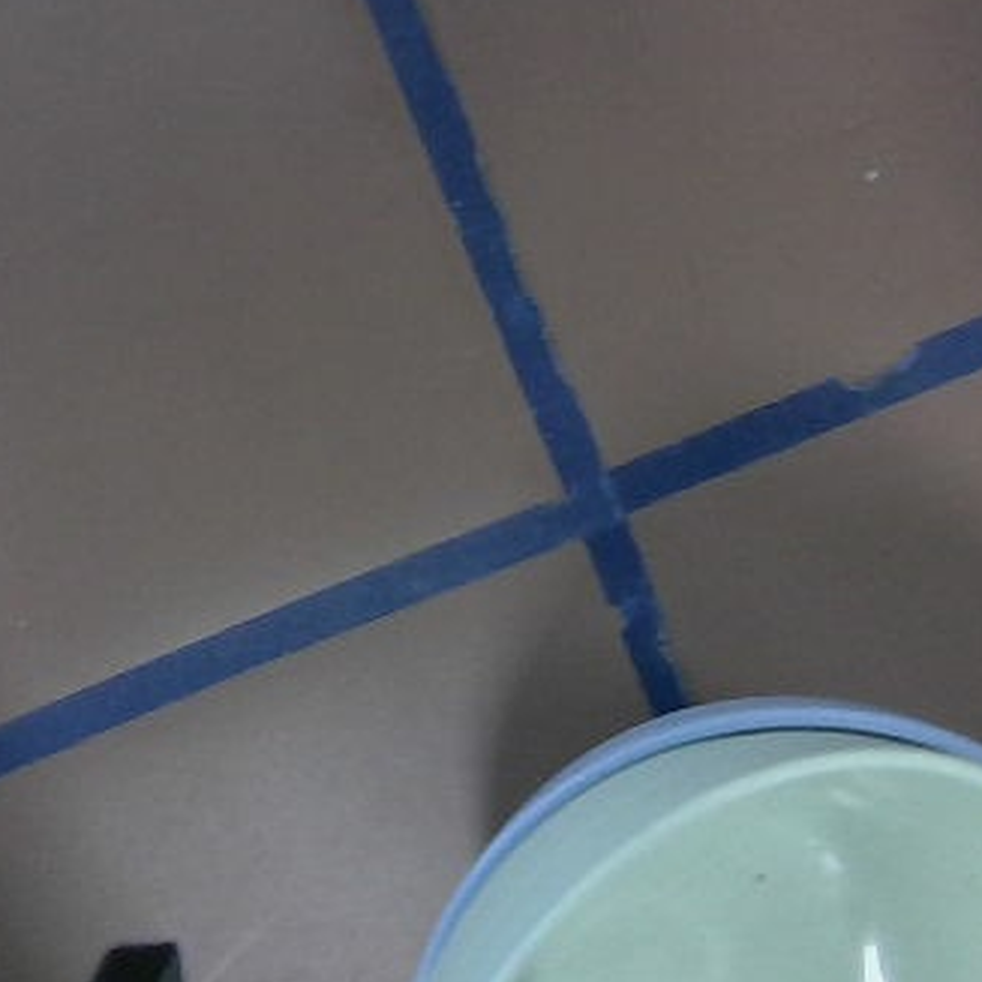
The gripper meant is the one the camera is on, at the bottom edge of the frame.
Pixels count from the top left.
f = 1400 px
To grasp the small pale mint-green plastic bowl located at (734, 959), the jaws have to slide right.
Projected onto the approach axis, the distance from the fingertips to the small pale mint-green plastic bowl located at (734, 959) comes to 4.3 inches.
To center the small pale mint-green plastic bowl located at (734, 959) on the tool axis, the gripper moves 1.4 inches right and 2.1 inches down.
